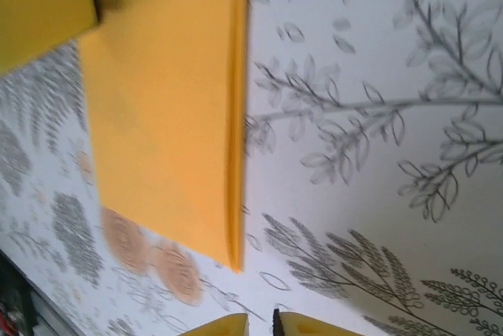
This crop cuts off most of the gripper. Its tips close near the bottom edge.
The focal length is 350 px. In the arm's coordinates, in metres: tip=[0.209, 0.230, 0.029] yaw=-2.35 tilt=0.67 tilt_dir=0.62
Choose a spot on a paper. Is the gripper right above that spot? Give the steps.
Paper: at (164, 116)
Going straight down, the gripper lands at: (305, 289)
Error right in the picture ≈ -0.060 m
Error up in the picture ≈ 0.051 m
Picture right, in the arm's axes = (cos(yaw), sin(yaw)) = (cos(-2.35), sin(-2.35)) = (-0.703, -0.711)
Picture up, in the arm's axes = (-sin(yaw), cos(yaw)) = (0.711, -0.703)
Move = error right × picture right + error up × picture up = -0.060 × (-0.703, -0.711) + 0.051 × (0.711, -0.703) = (0.078, 0.007) m
New position = tip + move = (0.209, 0.230) + (0.078, 0.007) = (0.287, 0.237) m
Length of the move = √(0.078² + 0.007²) = 0.078 m
Lined up (within 0.02 m)? 0.078 ≥ 0.02, so no
